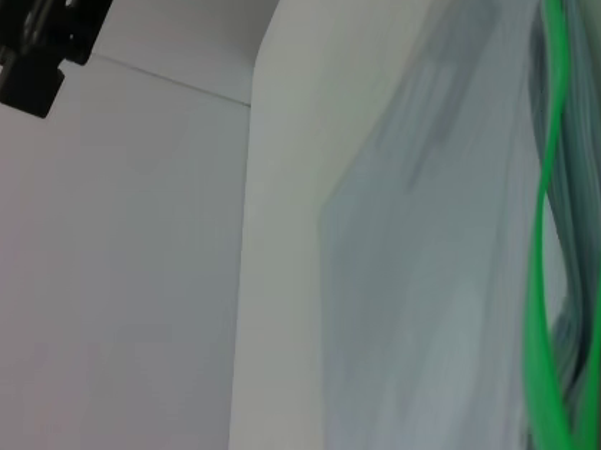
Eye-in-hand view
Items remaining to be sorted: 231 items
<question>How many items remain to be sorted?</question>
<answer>231 items.</answer>
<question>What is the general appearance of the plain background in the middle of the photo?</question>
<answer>A smooth, off-white surface.</answer>
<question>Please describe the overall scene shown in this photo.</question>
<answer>The photo is a blurry close-up of a pale grey, sheet-like material with bright green strips along the right side. It appears against a plain off-white surface, with a light grey area on the left. A dark object is partly visible in the upper left corner.</answer>
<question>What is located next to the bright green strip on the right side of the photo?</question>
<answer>A pale grey, translucent-looking sheet of material is next to the green strip.</answer>
<question>What distance is there between the spot at pixel (343, 426) and the point @ (425, 313) (centimeters)? Round it.</question>
<answer>9 centimetres</answer>
